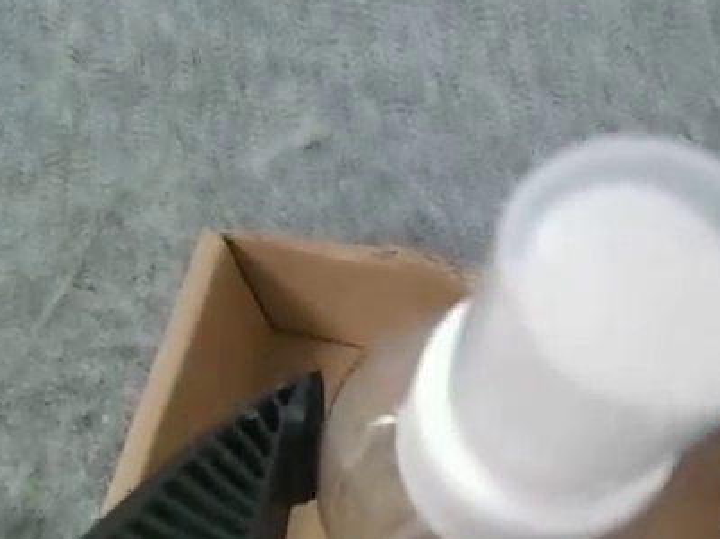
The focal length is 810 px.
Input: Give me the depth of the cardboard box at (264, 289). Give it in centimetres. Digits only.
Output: 25.3
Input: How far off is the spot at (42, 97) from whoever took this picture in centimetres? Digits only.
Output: 33.2
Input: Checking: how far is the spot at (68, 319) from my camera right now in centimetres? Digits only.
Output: 29.2
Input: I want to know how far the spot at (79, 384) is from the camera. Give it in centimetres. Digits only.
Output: 28.2
